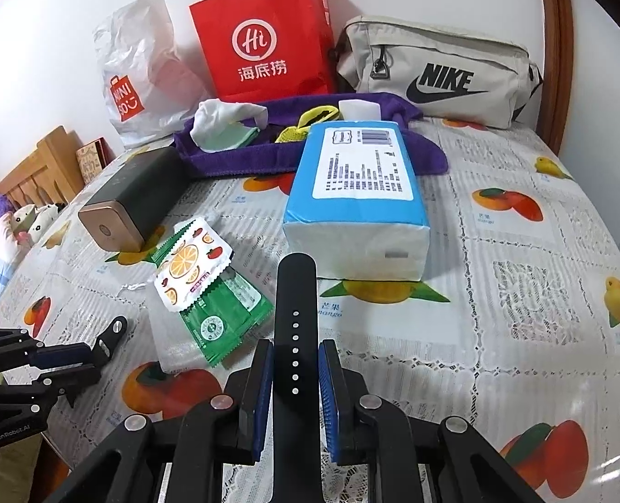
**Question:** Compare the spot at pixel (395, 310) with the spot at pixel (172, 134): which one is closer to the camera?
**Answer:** That's the spot at pixel (395, 310).

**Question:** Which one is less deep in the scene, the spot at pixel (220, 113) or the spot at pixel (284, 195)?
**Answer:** The spot at pixel (284, 195) is closer to the camera.

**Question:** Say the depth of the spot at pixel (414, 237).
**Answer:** The camera is 16.0 cm from the spot at pixel (414, 237).

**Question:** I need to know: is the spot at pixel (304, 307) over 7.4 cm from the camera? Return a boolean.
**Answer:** True

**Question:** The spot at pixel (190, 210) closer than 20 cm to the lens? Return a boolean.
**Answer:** False

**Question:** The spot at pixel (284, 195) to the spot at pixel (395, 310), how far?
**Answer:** About 16.7 cm apart.

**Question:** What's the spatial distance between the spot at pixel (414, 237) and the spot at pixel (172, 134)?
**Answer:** Roughly 56.8 cm in a straight line.

